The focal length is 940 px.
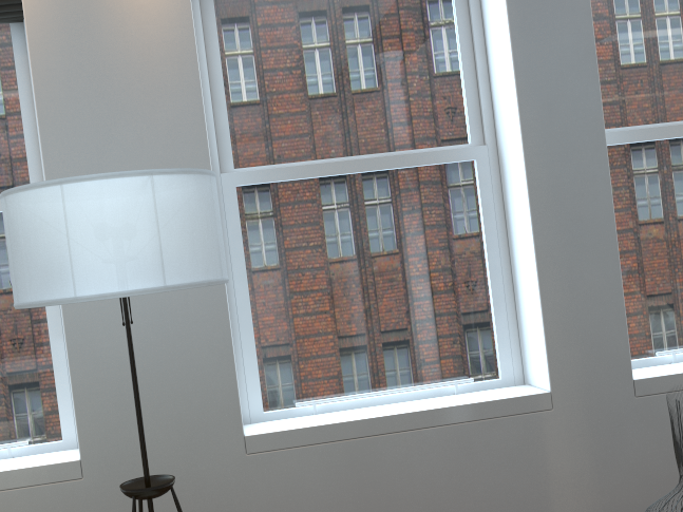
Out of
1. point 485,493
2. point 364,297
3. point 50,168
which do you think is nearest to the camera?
point 50,168

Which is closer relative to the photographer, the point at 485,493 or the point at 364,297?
the point at 485,493

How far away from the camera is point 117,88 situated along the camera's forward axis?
3.96 m

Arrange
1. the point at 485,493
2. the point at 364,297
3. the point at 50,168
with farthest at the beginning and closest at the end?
the point at 364,297
the point at 485,493
the point at 50,168

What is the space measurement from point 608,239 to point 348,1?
5.42ft

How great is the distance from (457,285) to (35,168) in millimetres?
2051

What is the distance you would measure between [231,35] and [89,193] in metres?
1.90

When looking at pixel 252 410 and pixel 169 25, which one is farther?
pixel 252 410

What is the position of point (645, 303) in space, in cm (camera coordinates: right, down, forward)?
(150, 24, 468)

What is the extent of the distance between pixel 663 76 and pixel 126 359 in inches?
117

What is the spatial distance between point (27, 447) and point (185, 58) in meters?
1.88

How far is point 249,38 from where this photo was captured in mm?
4422

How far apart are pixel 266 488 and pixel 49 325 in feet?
4.04

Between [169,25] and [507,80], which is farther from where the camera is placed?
[507,80]

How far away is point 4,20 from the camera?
13.7ft

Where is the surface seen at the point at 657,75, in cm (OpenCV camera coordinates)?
(157, -90, 475)

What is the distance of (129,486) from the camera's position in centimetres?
309

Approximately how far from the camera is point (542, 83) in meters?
4.26

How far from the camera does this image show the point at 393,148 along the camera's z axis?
14.8 feet

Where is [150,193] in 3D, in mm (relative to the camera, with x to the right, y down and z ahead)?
(-570, -185, 2778)

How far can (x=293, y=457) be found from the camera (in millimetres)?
4049

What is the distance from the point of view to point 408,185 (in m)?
4.50

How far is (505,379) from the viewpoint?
455 cm
